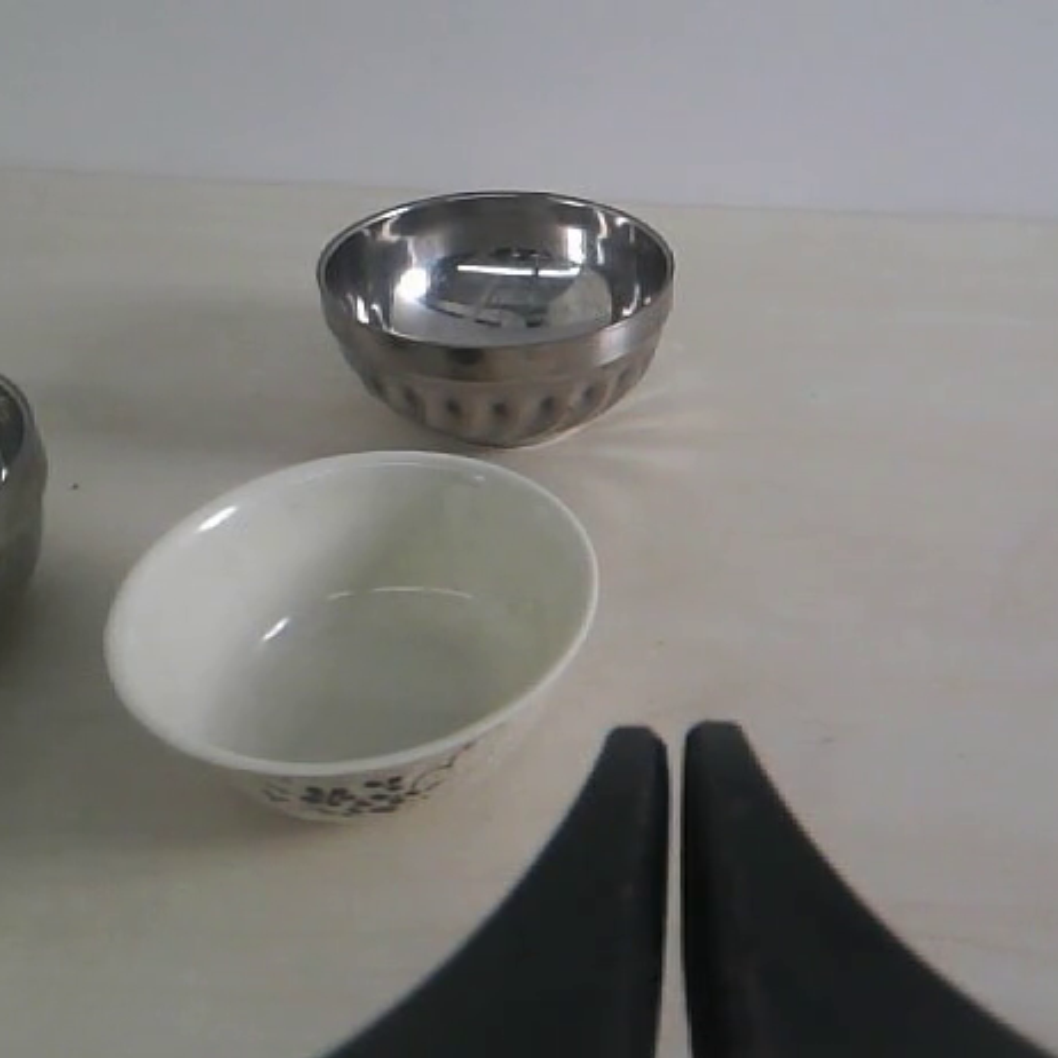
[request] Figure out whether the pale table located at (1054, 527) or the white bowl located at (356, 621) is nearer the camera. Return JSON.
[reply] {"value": "white bowl"}
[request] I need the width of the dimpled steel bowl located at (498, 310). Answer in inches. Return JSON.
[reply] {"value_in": 5.0}
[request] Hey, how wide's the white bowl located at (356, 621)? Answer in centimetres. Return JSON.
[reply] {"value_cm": 12.7}
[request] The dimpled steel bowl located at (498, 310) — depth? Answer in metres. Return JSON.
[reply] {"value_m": 0.477}
